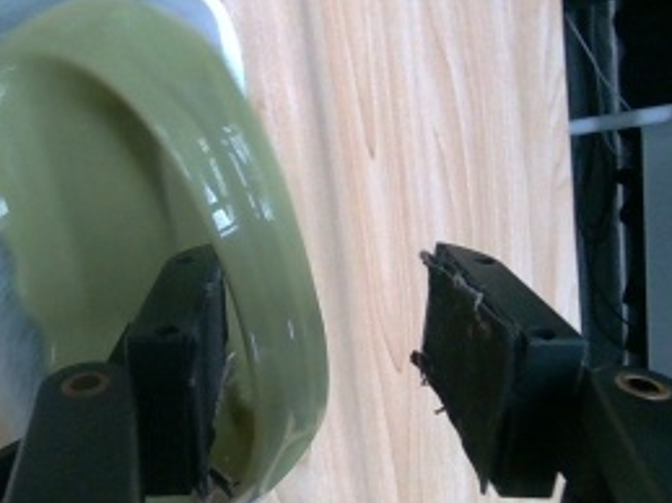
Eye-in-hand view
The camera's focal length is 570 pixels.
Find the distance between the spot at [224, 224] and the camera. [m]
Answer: 0.09 metres
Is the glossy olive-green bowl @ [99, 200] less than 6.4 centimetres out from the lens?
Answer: no
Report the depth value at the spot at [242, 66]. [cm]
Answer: 20 centimetres
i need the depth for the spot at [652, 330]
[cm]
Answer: 151 centimetres
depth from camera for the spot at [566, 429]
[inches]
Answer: 3 inches
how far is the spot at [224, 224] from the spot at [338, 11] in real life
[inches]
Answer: 7 inches
